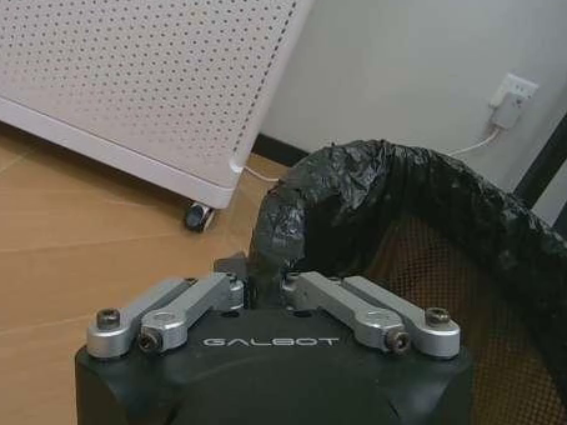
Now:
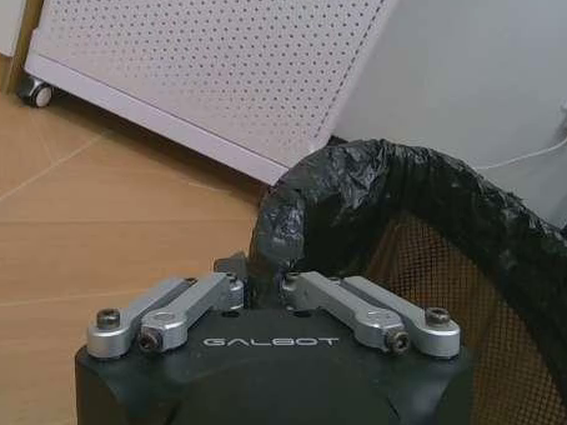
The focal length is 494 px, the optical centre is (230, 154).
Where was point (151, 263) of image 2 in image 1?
[59, 293]
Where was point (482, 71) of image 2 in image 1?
[412, 70]
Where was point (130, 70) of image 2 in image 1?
[44, 89]
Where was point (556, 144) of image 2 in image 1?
[485, 139]
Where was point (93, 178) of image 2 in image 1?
[5, 204]
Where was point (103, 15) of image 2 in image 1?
[11, 34]
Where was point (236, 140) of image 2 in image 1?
[156, 156]
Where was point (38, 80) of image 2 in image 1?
out of view
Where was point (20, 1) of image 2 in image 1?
out of view
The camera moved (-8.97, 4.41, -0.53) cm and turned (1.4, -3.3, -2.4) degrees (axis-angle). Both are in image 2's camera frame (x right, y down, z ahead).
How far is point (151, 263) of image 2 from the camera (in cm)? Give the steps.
In image 1: (59, 293)
Lens distortion: small
Corrected for the turn = (59, 293) rotated by (-1.4, 3.3, 2.4) degrees = (83, 297)
Parallax in x = 83 - 151 = -68 px
Pixels from centre = 83 - 230 = -147 px
Depth = (focal length × move right - pixels from centre × move ahead) / parallax = (494 × (-8.97) - (-147) × (-0.53)) / (-68) = (-4431.18 - 77.91) / (-68) = -4509.09 / (-68) = 66.3 cm
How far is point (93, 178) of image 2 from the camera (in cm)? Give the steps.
In image 1: (5, 204)
Lens distortion: small
Corrected for the turn = (5, 204) rotated by (-1.4, 3.3, 2.4) degrees = (36, 206)
Parallax in x = 36 - 93 = -57 px
Pixels from centre = 36 - 230 = -194 px
Depth = (focal length × move right - pixels from centre × move ahead) / parallax = (494 × (-8.97) - (-194) × (-0.53)) / (-57) = (-4431.18 - 102.82) / (-57) = -4534 / (-57) = 79.5 cm
